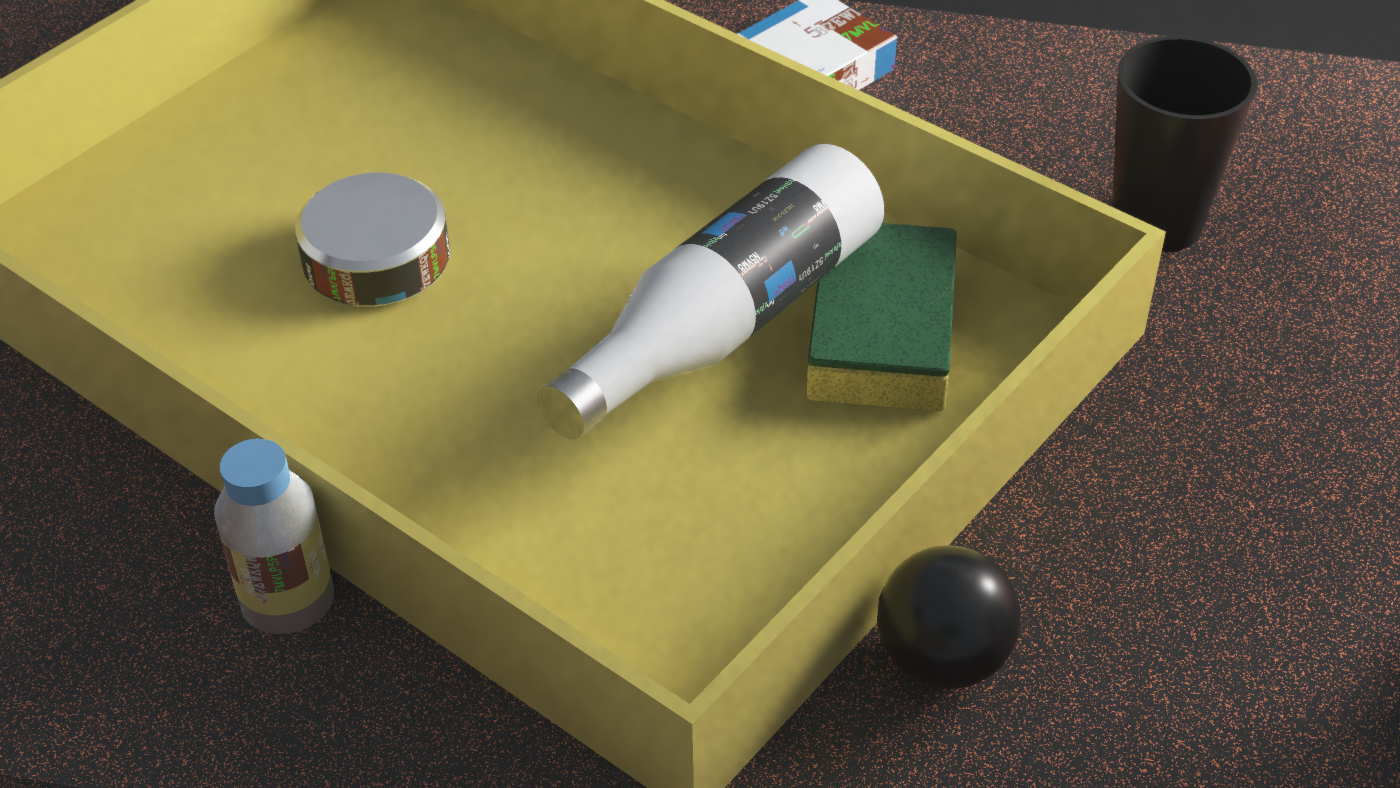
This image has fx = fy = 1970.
- Depth to the ball seen at 948,616, please. Answer in cm. A rough figure will do. Answer in JSON.
- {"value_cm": 89}
- What is the distance between the camera and the bottle seen at 272,539 (cm)? A rough figure will do. Answer in JSON.
- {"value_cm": 91}
- More than 200 centimetres between the camera and the cup seen at 1175,147? Answer in JSON.
- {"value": false}
- Which sits further from the lens, the point at 267,537 or the point at 683,182? Answer in JSON.
- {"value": "point at 683,182"}
- How far away from the viewer does the point at 874,437 sit (cm)? A rough figure will do. Answer in JSON.
- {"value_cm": 104}
